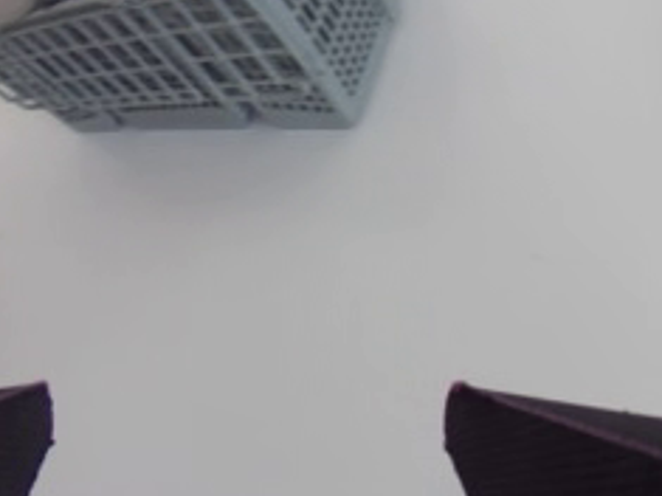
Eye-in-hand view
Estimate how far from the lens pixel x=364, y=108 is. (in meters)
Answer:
0.308 m
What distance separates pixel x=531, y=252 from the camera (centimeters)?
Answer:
25.0 cm
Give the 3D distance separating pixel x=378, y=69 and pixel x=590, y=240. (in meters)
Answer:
0.138 m
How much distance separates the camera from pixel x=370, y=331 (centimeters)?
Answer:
26.6 cm
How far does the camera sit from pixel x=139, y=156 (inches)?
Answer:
14.4 in
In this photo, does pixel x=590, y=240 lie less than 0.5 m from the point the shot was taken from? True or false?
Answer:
True
